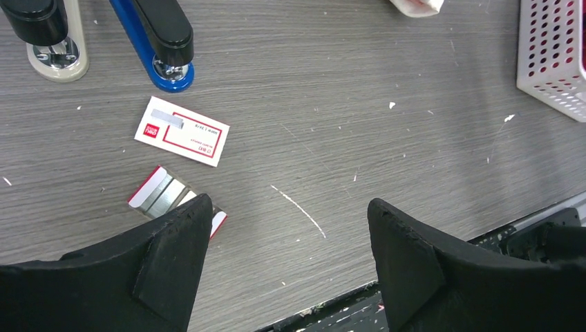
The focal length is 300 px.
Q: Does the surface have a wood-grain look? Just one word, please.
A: Yes
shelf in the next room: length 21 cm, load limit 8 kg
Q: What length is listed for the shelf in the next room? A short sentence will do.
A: The shelf in the next room is listed as 21 cm long.
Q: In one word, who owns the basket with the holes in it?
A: Unknown
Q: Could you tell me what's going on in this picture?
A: Two dark gripper fingers reach in over a grey wood-grain surface. Ahead of them are a small box and a flat card, both in white and red, with two black-topped objects, one blue and one cream, at the upper left. Part of a pale perforated basket shows at the upper right.
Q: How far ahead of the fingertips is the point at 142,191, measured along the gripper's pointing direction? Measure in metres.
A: 0.053 m
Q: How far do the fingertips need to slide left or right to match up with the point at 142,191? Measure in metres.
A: left: 0.116 m
